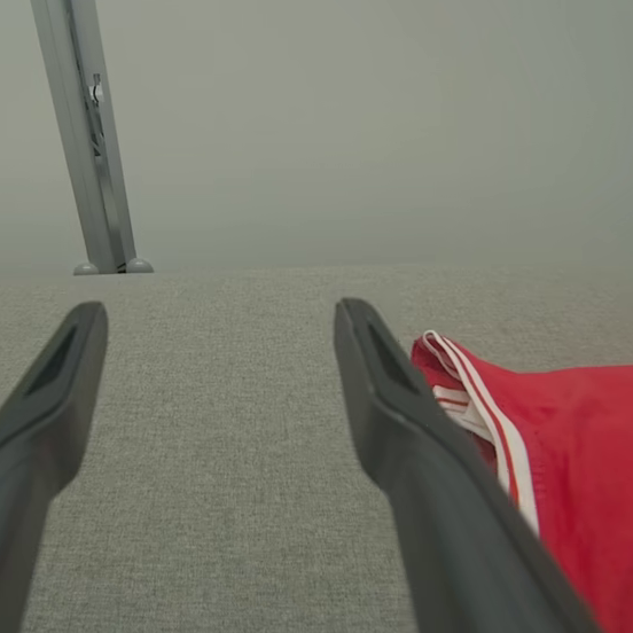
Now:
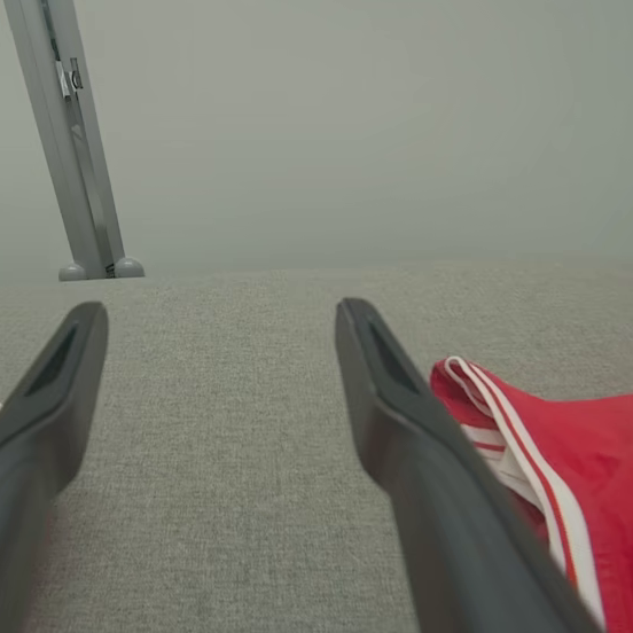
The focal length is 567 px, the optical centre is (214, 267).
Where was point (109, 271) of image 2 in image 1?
[121, 269]
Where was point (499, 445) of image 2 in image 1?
[464, 401]
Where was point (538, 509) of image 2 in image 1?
[491, 443]
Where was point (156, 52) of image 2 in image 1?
[172, 70]
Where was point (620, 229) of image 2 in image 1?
[592, 241]
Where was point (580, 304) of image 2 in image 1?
[543, 299]
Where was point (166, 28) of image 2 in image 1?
[182, 48]
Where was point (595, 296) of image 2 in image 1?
[557, 293]
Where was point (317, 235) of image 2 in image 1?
[315, 241]
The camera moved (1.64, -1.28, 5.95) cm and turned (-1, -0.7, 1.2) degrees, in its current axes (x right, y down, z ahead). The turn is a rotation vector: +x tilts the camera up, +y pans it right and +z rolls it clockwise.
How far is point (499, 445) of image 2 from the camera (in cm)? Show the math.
In image 1: (464, 401)
Lens distortion: small
Without the rotation = (464, 401) rotated by (1, 0.7, -1.2) degrees = (474, 386)
Parallax in y = 386 - 445 = -59 px
Pixels from centre = 386 - 267 = 119 px
Depth = (focal length × move down - pixels from centre × move ahead) / parallax = (567 × (-1.28) - 119 × 5.95) / (-59) = (-725.76 - 708.05) / (-59) = -1433.81 / (-59) = 24.3 cm
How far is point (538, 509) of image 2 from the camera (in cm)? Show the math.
In image 1: (491, 443)
Lens distortion: small
Without the rotation = (491, 443) rotated by (1, 0.7, -1.2) degrees = (502, 427)
Parallax in y = 427 - 509 = -82 px
Pixels from centre = 427 - 267 = 160 px
Depth = (focal length × move down - pixels from centre × move ahead) / parallax = (567 × (-1.28) - 160 × 5.95) / (-82) = (-725.76 - 952) / (-82) = -1677.76 / (-82) = 20.5 cm
